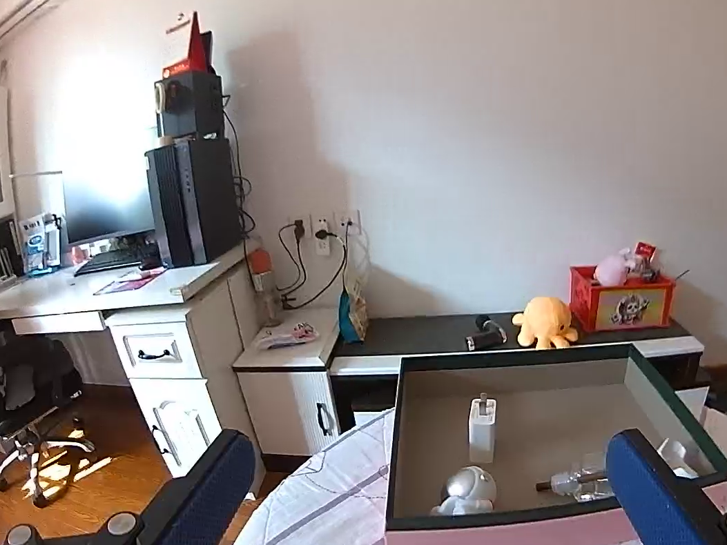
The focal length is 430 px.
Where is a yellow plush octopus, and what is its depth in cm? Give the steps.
Position in the image: (545, 323)
Edges: (517, 332), (571, 316)
Size in the image = √((571 − 517)² + (332 − 316)²) = 56 px
Actual size ≈ 17.3 cm
Distance = focal length × actual size / size in the image = 430 × 17.3 / 56 = 132.8 cm
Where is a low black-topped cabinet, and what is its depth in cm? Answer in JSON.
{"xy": [438, 332], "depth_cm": 139.2}
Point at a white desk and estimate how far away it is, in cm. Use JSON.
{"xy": [92, 297], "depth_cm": 95.0}
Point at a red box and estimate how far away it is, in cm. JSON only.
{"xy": [622, 297], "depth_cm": 127.9}
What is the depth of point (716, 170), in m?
1.322
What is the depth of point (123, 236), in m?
1.264
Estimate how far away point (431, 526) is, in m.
0.266
